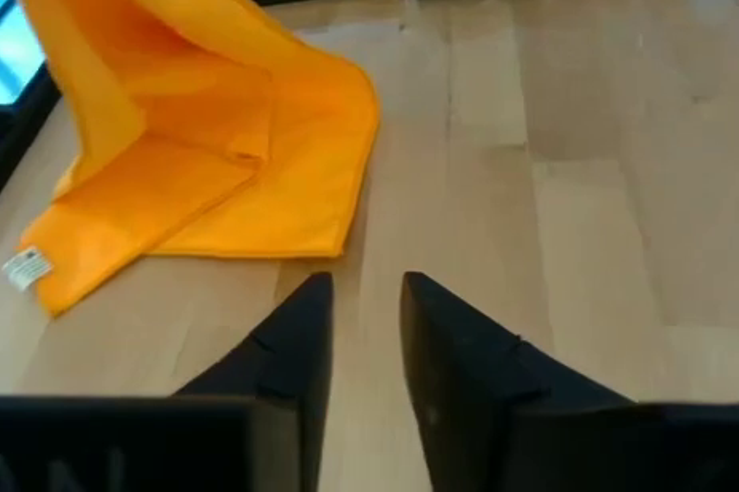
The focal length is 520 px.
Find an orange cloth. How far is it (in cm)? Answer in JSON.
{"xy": [225, 114], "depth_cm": 36.3}
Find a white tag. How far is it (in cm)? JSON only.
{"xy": [26, 267], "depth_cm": 31.9}
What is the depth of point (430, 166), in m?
0.311
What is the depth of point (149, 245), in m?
0.320
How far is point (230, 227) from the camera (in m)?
0.315
